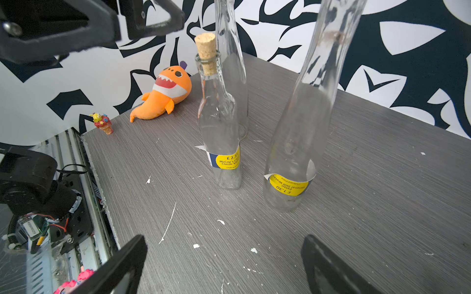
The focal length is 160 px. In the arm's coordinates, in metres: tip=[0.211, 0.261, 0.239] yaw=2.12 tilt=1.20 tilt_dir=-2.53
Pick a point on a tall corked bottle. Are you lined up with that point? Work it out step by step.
Tall corked bottle: pixel (218, 123)
Spot straight below the gripper: (246, 284)
Offset right in the image ≈ -0.020 m
Offset up in the image ≈ 0.149 m
Image right, in the arm's axes = (cos(yaw), sin(yaw)) = (cos(2.12), sin(2.12)) = (-0.522, 0.853)
Image up, in the arm's axes = (-sin(yaw), cos(yaw)) = (-0.853, -0.522)
Move = offset right · image right + offset up · image up = -0.020 · (-0.522, 0.853) + 0.149 · (-0.853, -0.522) = (-0.117, -0.095) m
Goal = tip + move = (0.211, 0.261) + (-0.117, -0.095) = (0.094, 0.166) m
Distance to move = √((-0.117)² + (-0.095)²) = 0.151 m
Lined up (within 0.02 m)? 0.151 ≥ 0.02, so no
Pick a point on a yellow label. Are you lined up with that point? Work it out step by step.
Yellow label: pixel (292, 188)
Spot straight below the gripper: (246, 284)
Offset right in the image ≈ 0.077 m
Offset up in the image ≈ 0.095 m
Image right, in the arm's axes = (cos(yaw), sin(yaw)) = (cos(2.12), sin(2.12)) = (-0.522, 0.853)
Image up, in the arm's axes = (-sin(yaw), cos(yaw)) = (-0.853, -0.522)
Move = offset right · image right + offset up · image up = 0.077 · (-0.522, 0.853) + 0.095 · (-0.853, -0.522) = (-0.121, 0.016) m
Goal = tip + move = (0.211, 0.261) + (-0.121, 0.016) = (0.090, 0.277) m
Distance to move = √((-0.121)² + 0.016²) = 0.122 m
Lined up (within 0.02 m)? 0.122 ≥ 0.02, so no
